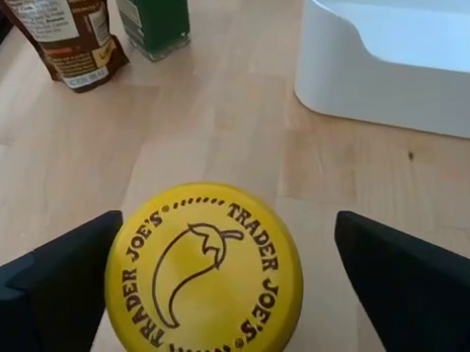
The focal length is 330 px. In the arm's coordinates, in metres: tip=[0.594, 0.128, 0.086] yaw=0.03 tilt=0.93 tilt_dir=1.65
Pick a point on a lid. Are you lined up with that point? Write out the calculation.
Lid: pixel (175, 221)
Spot straight below the gripper: (229, 230)
Gap right in the picture: about -0.014 m
Gap up in the picture: about -0.010 m, ignoring height (the point only appears above the landing spot because of the viewpoint)
Picture right, in the arm's axes = (cos(yaw), sin(yaw)) = (cos(0.03), sin(0.03)) = (1.000, 0.030)
Picture up, in the arm's axes = (-sin(yaw), cos(yaw)) = (-0.030, 1.000)
Move = gap right * picture right + gap up * picture up = -0.014 * (1.000, 0.030) + (-0.010) * (-0.030, 1.000) = (-0.014, -0.010) m
Target = tip + move = (0.594, 0.128) + (-0.014, -0.010) = (0.580, 0.118) m
Distance to move = sqrt((-0.014)^2 + (-0.010)^2) = 0.017 m
Lined up (within 0.02 m)? 0.017 < 0.02, so yes
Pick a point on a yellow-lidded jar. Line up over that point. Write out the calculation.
Yellow-lidded jar: pixel (204, 266)
Spot straight below the gripper: (229, 230)
Gap right in the picture: about -0.008 m
Gap up in the picture: about -0.021 m
Picture right, in the arm's axes = (cos(yaw), sin(yaw)) = (cos(0.03), sin(0.03)) = (1.000, 0.030)
Picture up, in the arm's axes = (-sin(yaw), cos(yaw)) = (-0.030, 1.000)
Move = gap right * picture right + gap up * picture up = -0.008 * (1.000, 0.030) + (-0.021) * (-0.030, 1.000) = (-0.007, -0.021) m
Target = tip + move = (0.594, 0.128) + (-0.007, -0.021) = (0.587, 0.107) m
Distance to move = sqrt((-0.007)^2 + (-0.021)^2) = 0.022 m
Already lined up (within 0.02 m)? 0.022 >= 0.02, so no
